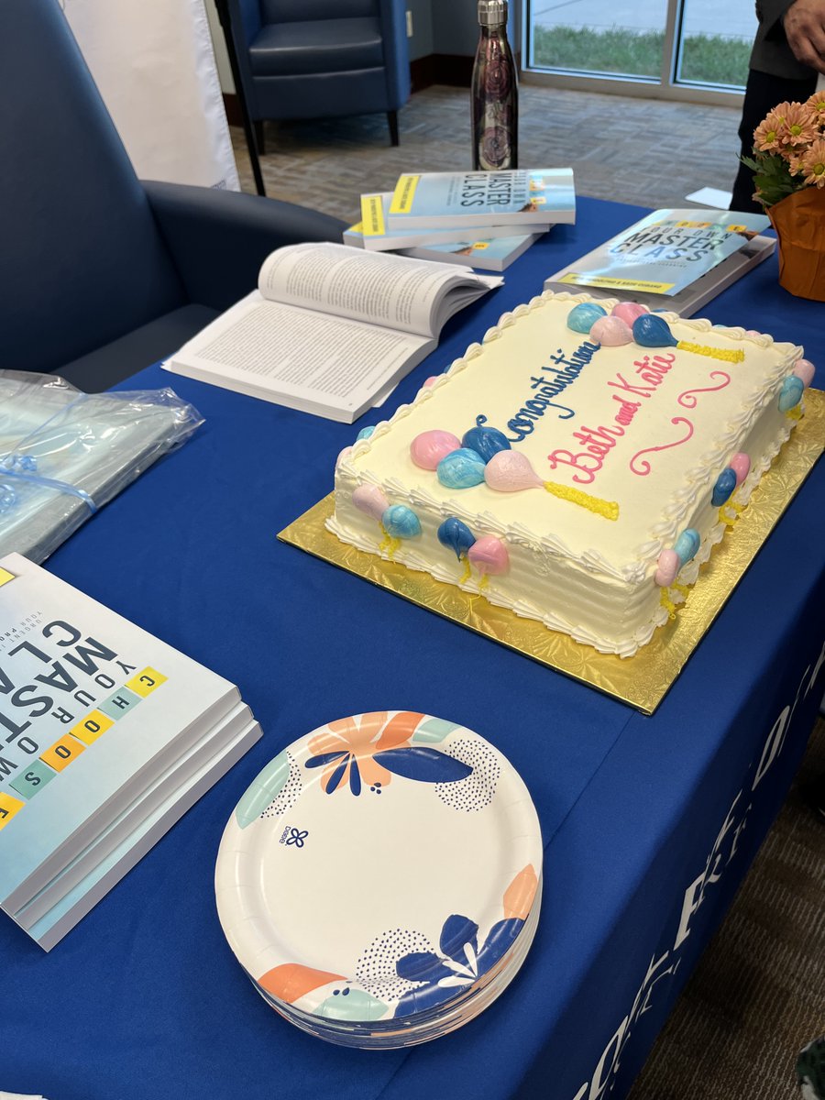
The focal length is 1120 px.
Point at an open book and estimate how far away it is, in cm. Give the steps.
Location: (329, 329)
Edges: (167, 368), (500, 280)
Span in the image = √((500 − 167)² + (368 − 280)²) = 344 px
Real span ≈ 33.9 cm
Distance from the camera = focal length × real span ÷ span in the image = 1120 × 33.9 ÷ 344 = 110.4 cm
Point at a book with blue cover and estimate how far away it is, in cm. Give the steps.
Location: (664, 253)
Edges: (554, 284), (769, 222)
Span in the image = √((769 − 554)² + (284 − 222)²) = 224 px
Real span ≈ 23.2 cm
Distance from the camera = focal length × real span ÷ span in the image = 1120 × 23.2 ÷ 224 = 116.0 cm
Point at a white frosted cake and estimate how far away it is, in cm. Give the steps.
Location: (576, 463)
Edges: (337, 535), (809, 380)
Span in the image = √((809 − 337)² + (535 − 380)²) = 497 px
Real span ≈ 37.3 cm
Distance from the camera = focal length × real span ÷ span in the image = 1120 × 37.3 ÷ 497 = 84.1 cm
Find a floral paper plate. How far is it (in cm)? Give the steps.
Location: (379, 869)
Edges: (244, 968), (512, 768)
Span in the image = √((512 − 244)² + (968 − 768)²) = 334 px
Real span ≈ 20.1 cm
Distance from the camera = focal length × real span ÷ span in the image = 1120 × 20.1 ÷ 334 = 67.4 cm
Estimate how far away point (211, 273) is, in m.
1.452
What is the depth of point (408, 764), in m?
0.713
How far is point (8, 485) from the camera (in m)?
0.942
